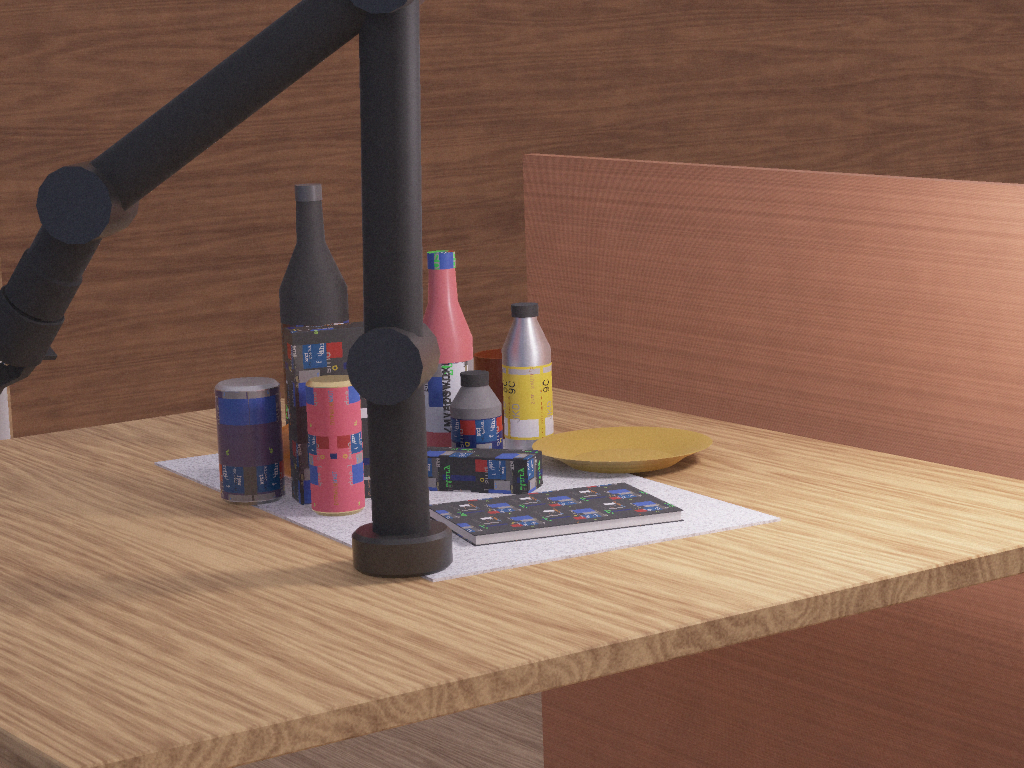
Would you say pixel (985, 28) or the bottle near (476, 413) is farther from the camera? pixel (985, 28)
What distance separates the can near (250, 440) from the camera? 2.37 m
How far is it from the bottle near (476, 413) over to the can near (250, 440)? 0.24 m
Depth of pixel (362, 37) from the viewer? 2.02 m
